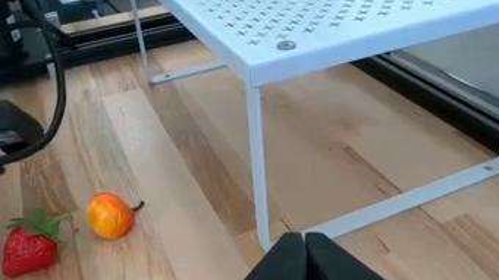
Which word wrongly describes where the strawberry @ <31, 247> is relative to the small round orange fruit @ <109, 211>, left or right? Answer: right
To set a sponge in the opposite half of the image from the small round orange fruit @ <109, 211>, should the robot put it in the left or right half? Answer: right
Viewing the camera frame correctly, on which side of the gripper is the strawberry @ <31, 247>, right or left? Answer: left
